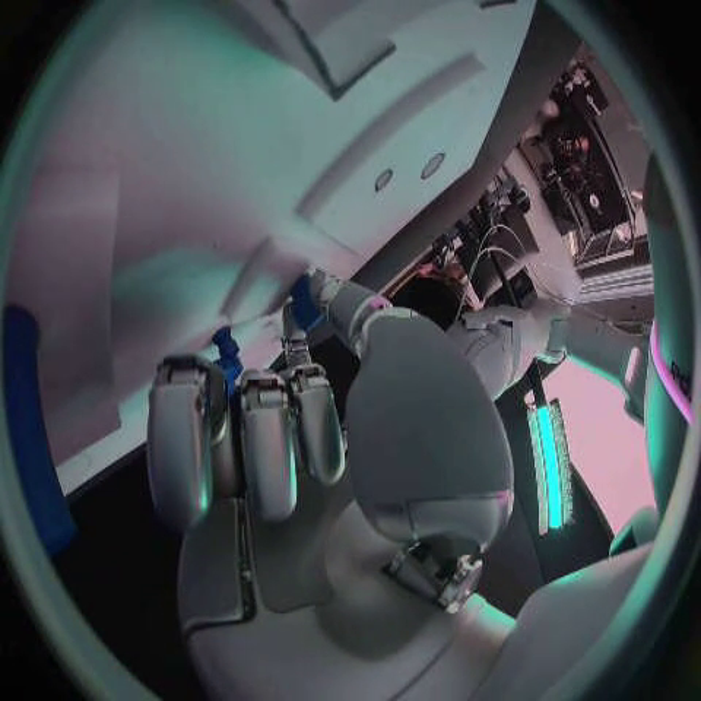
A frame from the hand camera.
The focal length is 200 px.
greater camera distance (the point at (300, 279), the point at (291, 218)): the point at (300, 279)
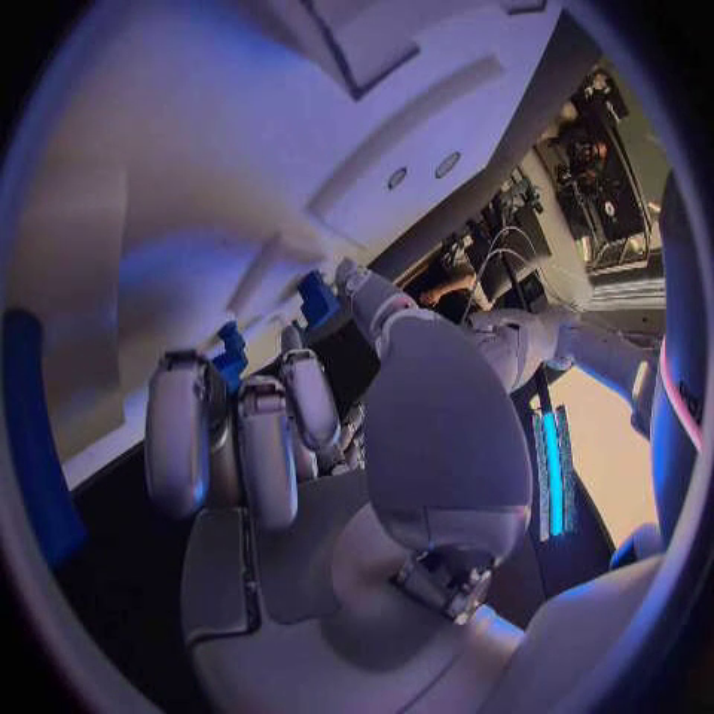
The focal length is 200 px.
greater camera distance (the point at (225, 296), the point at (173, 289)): the point at (225, 296)
